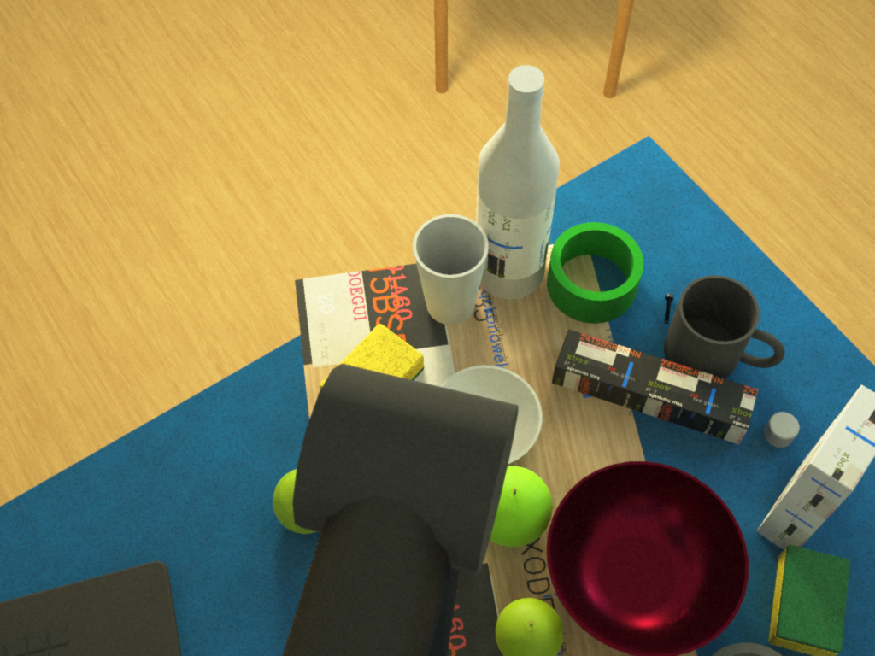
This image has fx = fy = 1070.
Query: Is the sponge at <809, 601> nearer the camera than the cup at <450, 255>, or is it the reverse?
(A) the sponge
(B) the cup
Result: A
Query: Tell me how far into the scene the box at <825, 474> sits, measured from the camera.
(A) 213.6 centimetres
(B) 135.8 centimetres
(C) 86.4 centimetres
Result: C
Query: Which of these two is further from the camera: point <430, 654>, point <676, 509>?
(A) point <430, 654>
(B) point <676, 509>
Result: B
